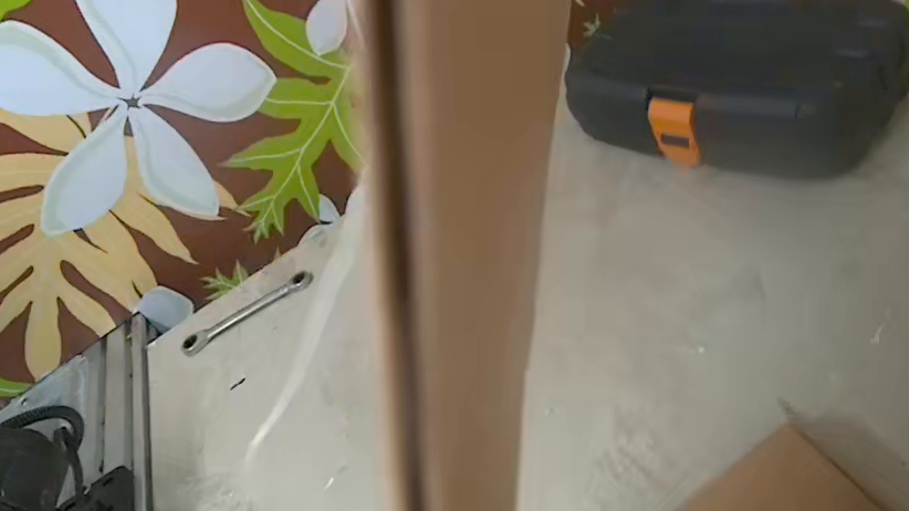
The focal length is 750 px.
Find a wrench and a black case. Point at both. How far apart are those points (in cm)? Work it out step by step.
Wrench: at (201, 337), depth ≈ 72.6 cm
Black case: at (791, 70), depth ≈ 52.9 cm
Difference across the image ≈ 52.3 cm
Depth difference = 72.6 - 52.9 = 19.7 cm
Distance = √(difference across the image² + depth difference²) = √(52.3² + 19.7²) = 55.9 cm
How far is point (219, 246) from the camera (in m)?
0.81
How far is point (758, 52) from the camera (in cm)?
55.8
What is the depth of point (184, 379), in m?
0.69
